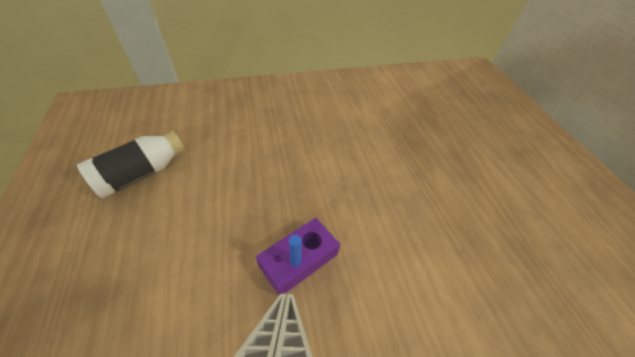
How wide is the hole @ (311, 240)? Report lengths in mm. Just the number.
21
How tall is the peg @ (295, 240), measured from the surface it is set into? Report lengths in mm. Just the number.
46
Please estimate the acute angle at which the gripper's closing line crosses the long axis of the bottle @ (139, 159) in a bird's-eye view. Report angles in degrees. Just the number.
42
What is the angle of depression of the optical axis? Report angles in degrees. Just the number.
50
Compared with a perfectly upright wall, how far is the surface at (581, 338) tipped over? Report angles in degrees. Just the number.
90
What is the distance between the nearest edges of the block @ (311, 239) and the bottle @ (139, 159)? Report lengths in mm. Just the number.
186
